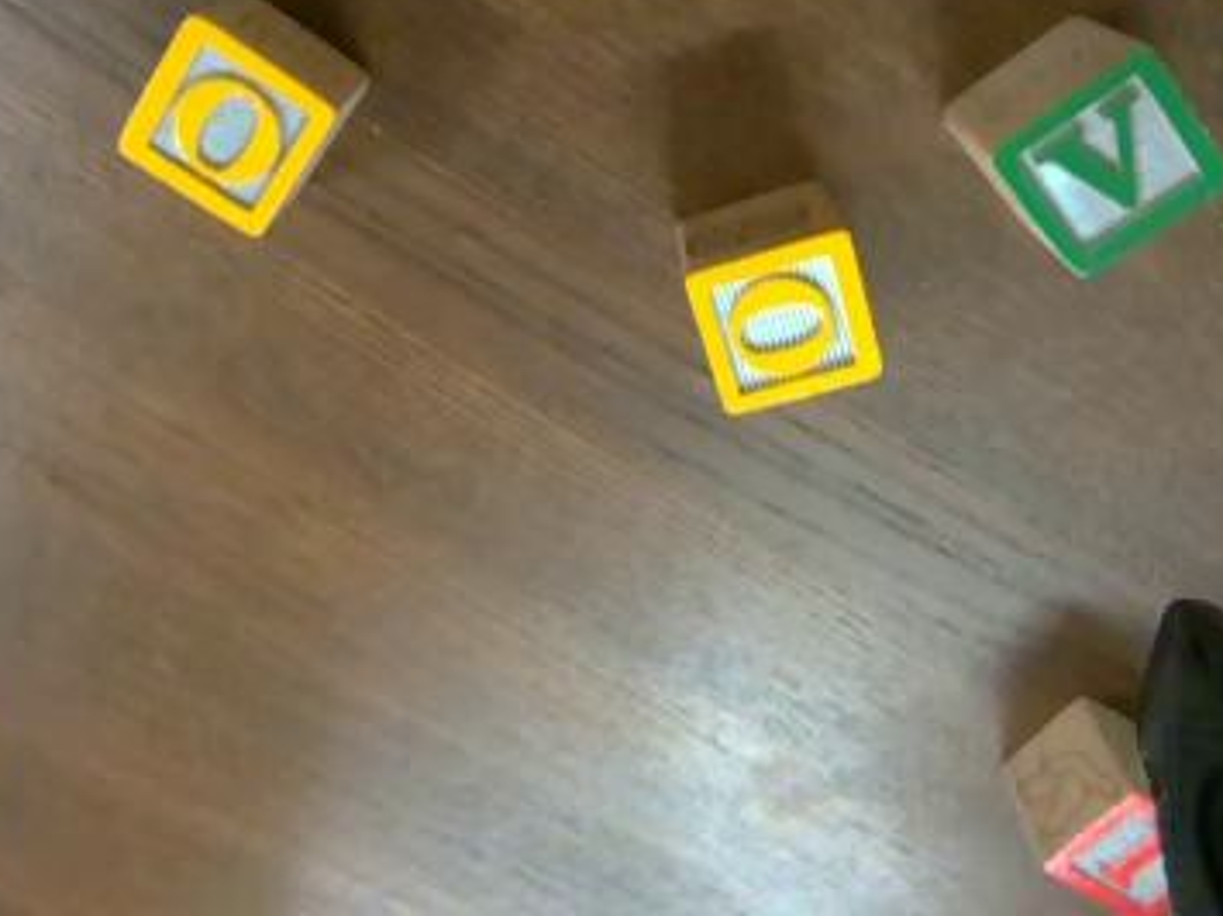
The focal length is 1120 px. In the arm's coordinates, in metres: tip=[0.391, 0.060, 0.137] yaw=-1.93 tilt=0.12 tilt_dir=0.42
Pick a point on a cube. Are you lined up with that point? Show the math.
Cube: pixel (769, 249)
Spot straight below the gripper: (575, 205)
Error right in the image ~ 0.036 m
Error up in the image ~ 0.002 m
Image right, in the arm's axes = (cos(yaw), sin(yaw)) = (cos(-1.93), sin(-1.93)) = (-0.352, -0.936)
Image up, in the arm's axes = (-sin(yaw), cos(yaw)) = (0.936, -0.352)
Move = error right * image right + error up * image up = 0.036 * (-0.352, -0.936) + 0.002 * (0.936, -0.352) = (-0.011, -0.034) m
New position = tip + move = (0.391, 0.060) + (-0.011, -0.034) = (0.380, 0.026) m
Length of the move = sqrt((-0.011)**2 + (-0.034)**2) = 0.036 m
Lined up (within 0.02 m)? 0.036 >= 0.02, so no
